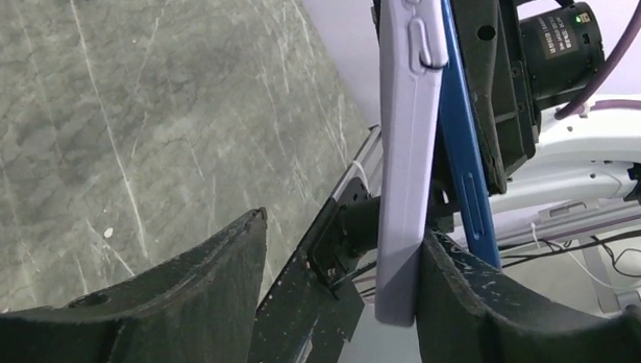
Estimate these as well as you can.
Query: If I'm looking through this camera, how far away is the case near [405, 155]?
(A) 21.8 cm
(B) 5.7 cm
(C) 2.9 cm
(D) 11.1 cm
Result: (D)
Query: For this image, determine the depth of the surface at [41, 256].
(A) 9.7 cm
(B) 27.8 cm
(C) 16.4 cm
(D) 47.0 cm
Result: (B)
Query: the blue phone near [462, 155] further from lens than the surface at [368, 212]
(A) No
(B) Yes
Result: (A)
